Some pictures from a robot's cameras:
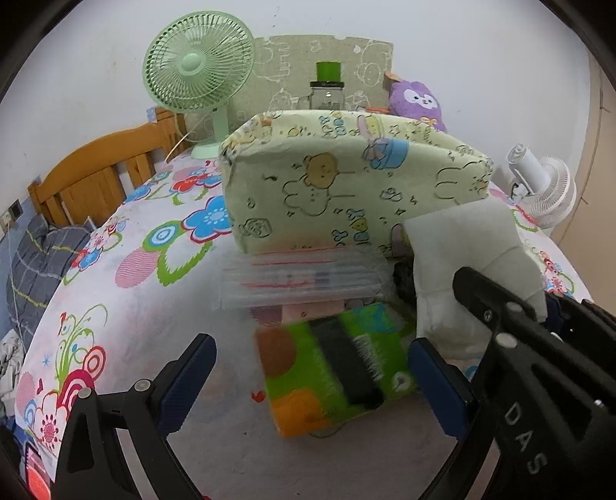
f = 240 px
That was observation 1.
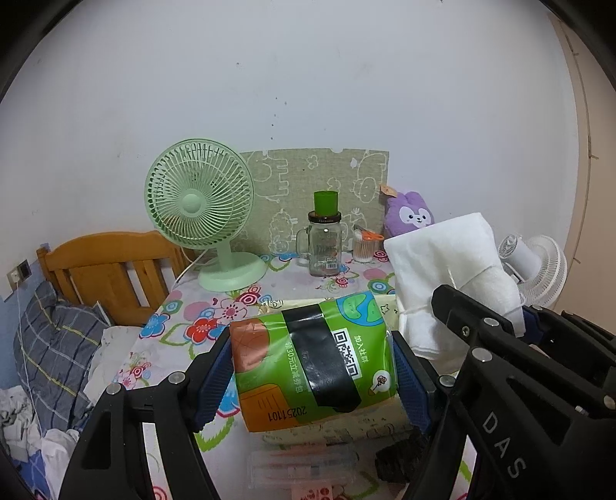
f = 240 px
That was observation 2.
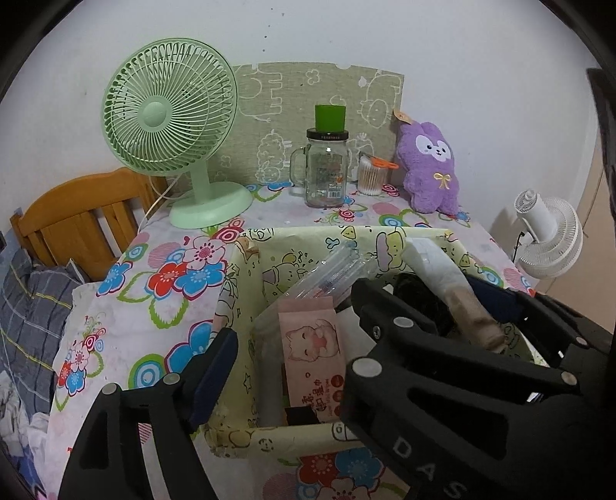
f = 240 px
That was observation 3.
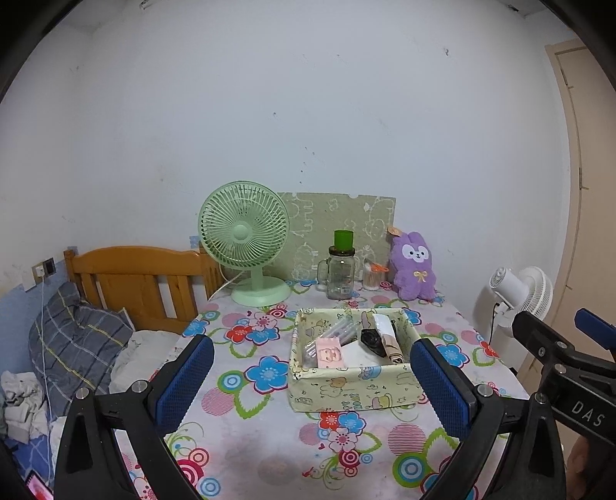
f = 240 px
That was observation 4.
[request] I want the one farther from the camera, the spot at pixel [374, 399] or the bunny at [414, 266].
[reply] The bunny at [414, 266]
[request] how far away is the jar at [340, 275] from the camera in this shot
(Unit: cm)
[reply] 63.5 cm
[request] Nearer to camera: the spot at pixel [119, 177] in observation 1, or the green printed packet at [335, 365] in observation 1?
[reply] The green printed packet at [335, 365] in observation 1
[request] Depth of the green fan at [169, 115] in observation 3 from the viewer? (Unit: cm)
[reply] 21.3 cm
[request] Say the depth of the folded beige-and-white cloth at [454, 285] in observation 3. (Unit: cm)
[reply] 11.4 cm
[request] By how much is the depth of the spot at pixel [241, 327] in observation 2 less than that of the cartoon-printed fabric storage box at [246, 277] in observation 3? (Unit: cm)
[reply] 7.4 cm
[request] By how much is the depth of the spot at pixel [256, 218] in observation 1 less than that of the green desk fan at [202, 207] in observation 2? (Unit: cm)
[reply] 21.5 cm
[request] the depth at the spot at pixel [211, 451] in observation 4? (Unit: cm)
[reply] 22.5 cm
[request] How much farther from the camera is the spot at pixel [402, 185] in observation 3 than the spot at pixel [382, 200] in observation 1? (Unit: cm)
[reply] 36.2 cm
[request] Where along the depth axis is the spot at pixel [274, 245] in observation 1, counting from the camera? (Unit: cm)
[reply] 16.8 cm
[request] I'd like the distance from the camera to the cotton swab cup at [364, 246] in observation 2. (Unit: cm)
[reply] 57.4 cm
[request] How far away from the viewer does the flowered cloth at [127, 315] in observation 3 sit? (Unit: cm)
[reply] 22.9 cm
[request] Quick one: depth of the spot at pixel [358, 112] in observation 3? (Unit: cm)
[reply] 42.5 cm
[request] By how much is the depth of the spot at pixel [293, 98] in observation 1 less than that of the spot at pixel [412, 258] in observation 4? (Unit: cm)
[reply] 16.2 cm
